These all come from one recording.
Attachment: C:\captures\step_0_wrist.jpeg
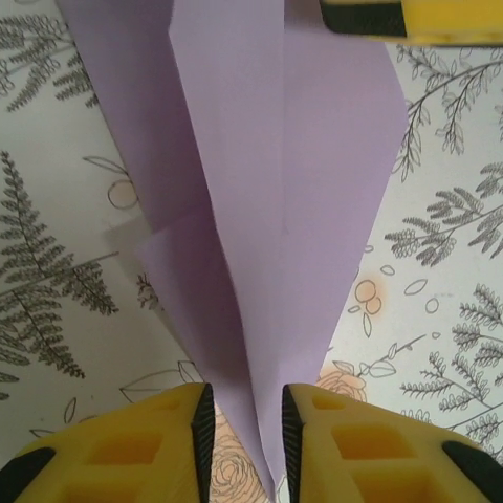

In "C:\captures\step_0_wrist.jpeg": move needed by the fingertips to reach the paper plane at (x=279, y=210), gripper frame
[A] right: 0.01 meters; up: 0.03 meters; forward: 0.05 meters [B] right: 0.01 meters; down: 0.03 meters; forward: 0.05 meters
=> A
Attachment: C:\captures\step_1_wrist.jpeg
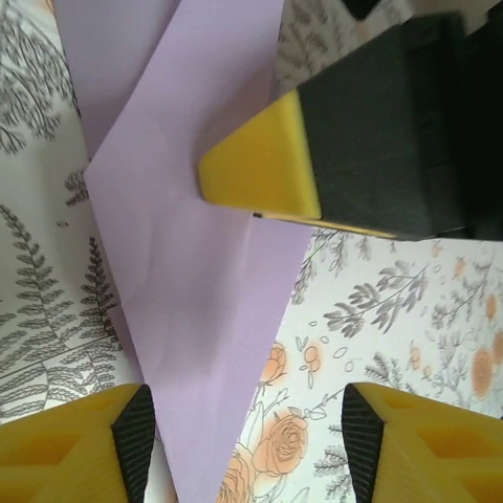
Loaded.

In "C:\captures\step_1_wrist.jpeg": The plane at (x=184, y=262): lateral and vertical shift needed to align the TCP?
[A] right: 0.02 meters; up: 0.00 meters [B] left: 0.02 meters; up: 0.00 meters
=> B
